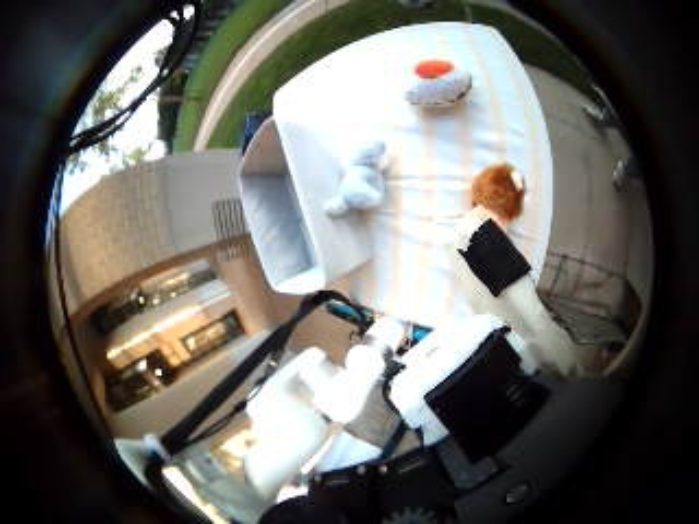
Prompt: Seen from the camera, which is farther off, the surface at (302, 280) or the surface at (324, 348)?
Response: The surface at (324, 348).

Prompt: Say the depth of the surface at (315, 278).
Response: ~37.9cm.

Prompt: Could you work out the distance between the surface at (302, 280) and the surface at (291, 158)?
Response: ~27.7cm.

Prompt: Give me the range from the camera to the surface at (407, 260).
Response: ~34.2cm.

